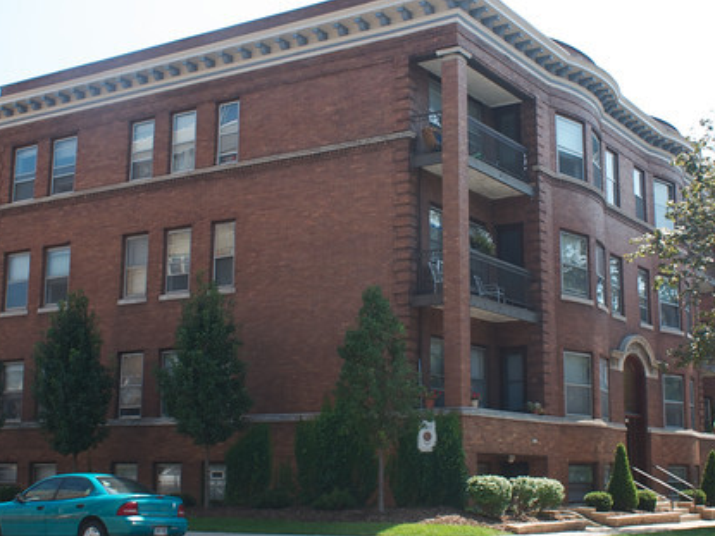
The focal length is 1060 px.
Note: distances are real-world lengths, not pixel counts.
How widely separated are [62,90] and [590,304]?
17.4m

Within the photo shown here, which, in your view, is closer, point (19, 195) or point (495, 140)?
point (495, 140)

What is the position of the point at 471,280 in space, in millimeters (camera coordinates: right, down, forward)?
(2912, 308, 27167)

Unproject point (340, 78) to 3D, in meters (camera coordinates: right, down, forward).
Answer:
(-0.46, -5.04, 28.21)

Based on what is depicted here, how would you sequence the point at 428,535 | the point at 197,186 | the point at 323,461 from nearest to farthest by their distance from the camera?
the point at 428,535
the point at 323,461
the point at 197,186

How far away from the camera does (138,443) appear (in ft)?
98.2

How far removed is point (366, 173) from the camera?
89.2ft

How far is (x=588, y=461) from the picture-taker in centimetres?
2959

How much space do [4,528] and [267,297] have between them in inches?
408

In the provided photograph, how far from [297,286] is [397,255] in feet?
10.5

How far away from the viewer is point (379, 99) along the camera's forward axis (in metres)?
27.4

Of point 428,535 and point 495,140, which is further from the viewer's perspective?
point 495,140

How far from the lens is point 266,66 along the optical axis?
96.9ft

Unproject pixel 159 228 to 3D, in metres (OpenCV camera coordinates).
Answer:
(-5.70, -1.15, 30.87)

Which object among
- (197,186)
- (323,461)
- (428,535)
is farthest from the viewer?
(197,186)

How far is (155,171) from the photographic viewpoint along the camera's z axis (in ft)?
103

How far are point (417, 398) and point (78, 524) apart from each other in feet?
26.9

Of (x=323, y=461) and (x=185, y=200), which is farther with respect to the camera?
(x=185, y=200)

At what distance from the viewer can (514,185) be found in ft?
92.9

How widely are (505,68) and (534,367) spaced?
814cm

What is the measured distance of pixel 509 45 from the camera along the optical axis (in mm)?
28616

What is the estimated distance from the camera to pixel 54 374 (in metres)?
28.3

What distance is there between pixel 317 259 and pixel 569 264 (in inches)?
299
